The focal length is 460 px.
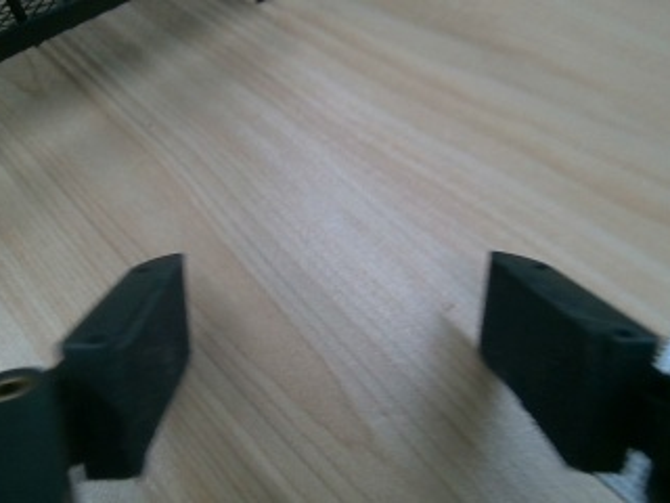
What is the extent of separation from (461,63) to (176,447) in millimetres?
148

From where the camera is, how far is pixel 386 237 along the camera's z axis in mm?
121

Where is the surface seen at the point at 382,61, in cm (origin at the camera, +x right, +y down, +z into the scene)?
(1.6, -6.5, 15.8)

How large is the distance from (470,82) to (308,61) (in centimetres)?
5.5

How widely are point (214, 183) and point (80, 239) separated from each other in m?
0.04

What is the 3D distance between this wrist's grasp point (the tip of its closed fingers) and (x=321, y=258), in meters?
0.007

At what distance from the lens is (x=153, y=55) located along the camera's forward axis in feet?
0.49

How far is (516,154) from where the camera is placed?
142 millimetres

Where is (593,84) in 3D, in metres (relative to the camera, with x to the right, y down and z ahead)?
(0.088, -0.057, 0.162)

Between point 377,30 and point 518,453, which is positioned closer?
point 518,453

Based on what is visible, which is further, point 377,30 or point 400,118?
point 377,30

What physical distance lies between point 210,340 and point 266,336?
13 mm

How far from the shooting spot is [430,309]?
0.368 ft

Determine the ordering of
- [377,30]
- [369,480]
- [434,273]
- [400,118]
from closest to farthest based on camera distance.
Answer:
[369,480] → [434,273] → [400,118] → [377,30]

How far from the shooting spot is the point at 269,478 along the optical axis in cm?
8.9

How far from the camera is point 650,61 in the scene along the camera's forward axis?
171mm

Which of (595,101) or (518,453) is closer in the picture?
(518,453)

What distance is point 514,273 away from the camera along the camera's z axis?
8.3cm

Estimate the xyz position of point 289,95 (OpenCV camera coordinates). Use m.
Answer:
(-0.015, -0.050, 0.145)

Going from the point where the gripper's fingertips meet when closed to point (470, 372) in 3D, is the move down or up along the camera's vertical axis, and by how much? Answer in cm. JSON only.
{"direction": "down", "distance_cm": 2.1}

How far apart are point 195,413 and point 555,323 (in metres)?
0.07

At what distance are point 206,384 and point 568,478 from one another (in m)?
0.08

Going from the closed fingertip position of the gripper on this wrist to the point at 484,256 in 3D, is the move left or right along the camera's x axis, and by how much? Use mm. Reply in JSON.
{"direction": "right", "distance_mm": 39}

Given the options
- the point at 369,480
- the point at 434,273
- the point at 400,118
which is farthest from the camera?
the point at 400,118

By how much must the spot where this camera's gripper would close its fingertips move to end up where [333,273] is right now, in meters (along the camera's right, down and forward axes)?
(0.000, -0.001, 0.002)

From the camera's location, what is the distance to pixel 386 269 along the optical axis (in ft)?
0.38

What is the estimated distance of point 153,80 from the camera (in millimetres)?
143
